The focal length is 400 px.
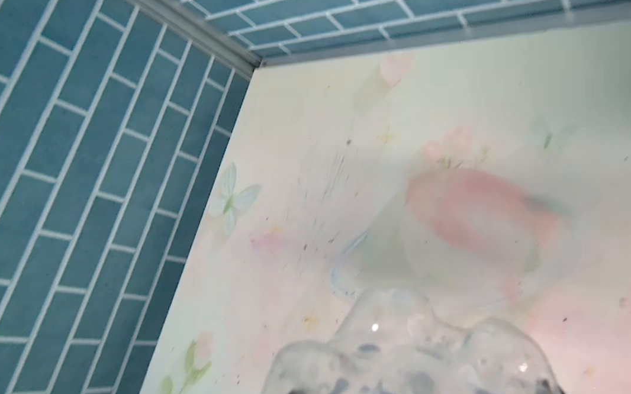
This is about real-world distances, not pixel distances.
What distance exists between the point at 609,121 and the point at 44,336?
2.410ft

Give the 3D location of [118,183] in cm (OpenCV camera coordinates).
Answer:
(-27.7, -2.3, 68.3)

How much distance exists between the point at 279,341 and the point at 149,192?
13.21 inches

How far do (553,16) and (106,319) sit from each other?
72.0 centimetres

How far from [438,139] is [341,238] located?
160mm

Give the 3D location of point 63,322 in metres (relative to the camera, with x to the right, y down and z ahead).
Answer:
(-0.327, 0.156, 0.660)

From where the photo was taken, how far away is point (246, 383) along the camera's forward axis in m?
0.53

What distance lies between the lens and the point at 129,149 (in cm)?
68.5

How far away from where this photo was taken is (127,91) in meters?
0.67

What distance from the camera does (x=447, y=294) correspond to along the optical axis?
1.220 ft

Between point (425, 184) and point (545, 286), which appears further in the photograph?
point (425, 184)

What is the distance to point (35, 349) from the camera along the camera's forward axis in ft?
2.11

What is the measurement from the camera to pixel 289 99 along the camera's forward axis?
65.0cm

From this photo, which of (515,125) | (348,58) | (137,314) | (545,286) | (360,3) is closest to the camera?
(545,286)

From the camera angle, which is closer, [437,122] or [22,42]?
[437,122]

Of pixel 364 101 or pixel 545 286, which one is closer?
pixel 545 286

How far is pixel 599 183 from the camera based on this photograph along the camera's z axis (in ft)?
0.98

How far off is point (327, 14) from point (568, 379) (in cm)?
50.3

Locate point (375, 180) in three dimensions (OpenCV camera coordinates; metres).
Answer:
(0.075, -0.018, 0.477)

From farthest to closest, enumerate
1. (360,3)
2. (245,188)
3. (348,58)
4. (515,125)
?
(245,188) → (348,58) → (360,3) → (515,125)

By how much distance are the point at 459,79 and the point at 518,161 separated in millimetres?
126

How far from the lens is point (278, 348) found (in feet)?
1.67

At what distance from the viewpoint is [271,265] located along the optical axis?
562 millimetres
